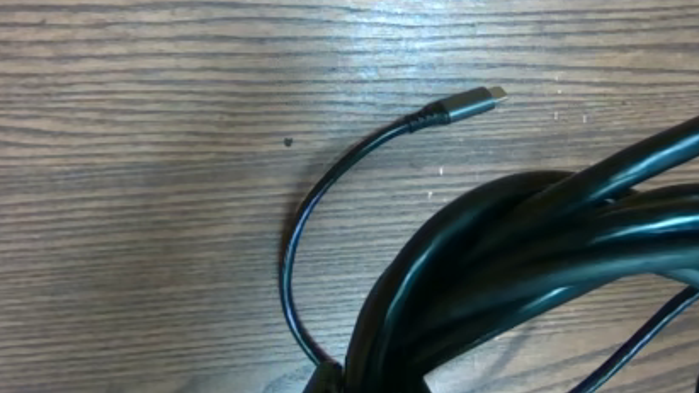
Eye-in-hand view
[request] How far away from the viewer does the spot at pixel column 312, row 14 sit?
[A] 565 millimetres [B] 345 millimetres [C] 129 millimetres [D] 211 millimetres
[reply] D
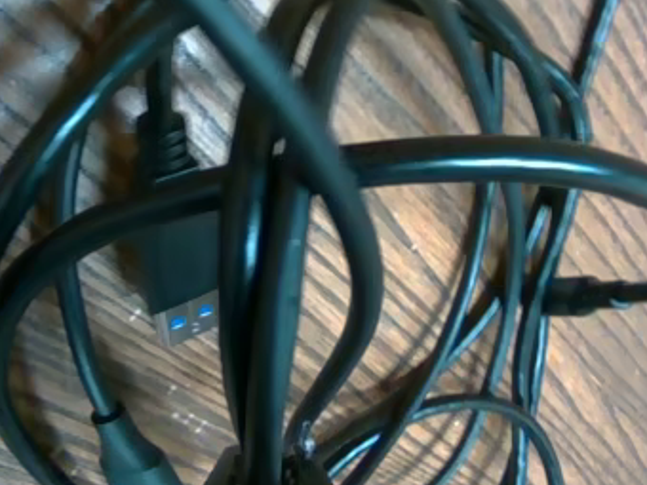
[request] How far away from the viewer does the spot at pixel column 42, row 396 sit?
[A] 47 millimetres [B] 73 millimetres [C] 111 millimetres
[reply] C
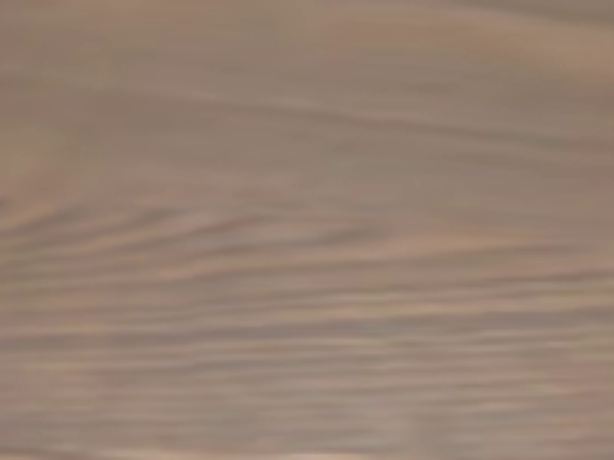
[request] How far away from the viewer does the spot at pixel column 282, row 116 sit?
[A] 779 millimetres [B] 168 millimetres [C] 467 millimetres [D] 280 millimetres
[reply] C
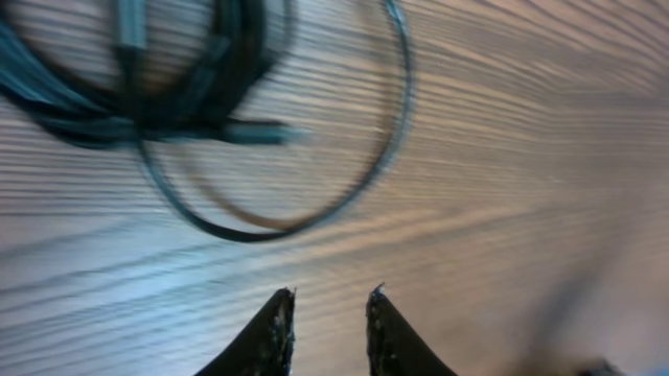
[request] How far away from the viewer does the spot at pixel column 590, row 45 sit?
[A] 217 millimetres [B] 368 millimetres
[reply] A
